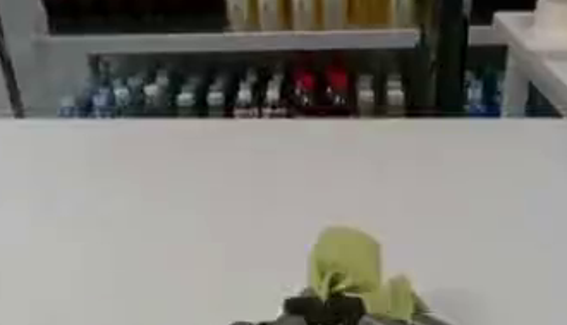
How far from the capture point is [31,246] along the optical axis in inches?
15.87

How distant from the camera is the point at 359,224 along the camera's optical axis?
1.320 ft

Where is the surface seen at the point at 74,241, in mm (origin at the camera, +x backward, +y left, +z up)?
(-407, 149, -57)

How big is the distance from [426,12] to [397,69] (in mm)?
244

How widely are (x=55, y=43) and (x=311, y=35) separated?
586mm

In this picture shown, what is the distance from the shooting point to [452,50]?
3.771 ft

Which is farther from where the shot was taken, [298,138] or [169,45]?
[169,45]

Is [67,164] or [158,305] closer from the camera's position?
[158,305]

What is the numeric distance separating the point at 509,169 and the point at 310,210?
0.589 feet

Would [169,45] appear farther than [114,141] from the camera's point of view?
Yes

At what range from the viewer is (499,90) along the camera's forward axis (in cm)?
132.2

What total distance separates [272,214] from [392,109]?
3.046ft

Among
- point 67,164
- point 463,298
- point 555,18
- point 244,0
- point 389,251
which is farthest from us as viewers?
point 244,0

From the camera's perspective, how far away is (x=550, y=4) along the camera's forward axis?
0.951 meters

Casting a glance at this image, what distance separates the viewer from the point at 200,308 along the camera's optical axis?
33.1 centimetres

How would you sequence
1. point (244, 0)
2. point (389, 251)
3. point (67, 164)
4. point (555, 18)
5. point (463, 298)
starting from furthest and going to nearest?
point (244, 0), point (555, 18), point (67, 164), point (389, 251), point (463, 298)

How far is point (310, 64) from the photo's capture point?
138.5cm

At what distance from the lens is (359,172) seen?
0.476m

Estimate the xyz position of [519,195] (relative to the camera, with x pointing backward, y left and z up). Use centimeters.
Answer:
(-42.8, -18.4, -2.5)

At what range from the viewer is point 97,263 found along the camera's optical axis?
37.8 centimetres

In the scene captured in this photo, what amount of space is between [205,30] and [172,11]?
0.327 ft

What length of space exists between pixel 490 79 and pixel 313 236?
1080mm

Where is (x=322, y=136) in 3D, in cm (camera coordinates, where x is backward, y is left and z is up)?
(-54.7, -3.8, 2.5)
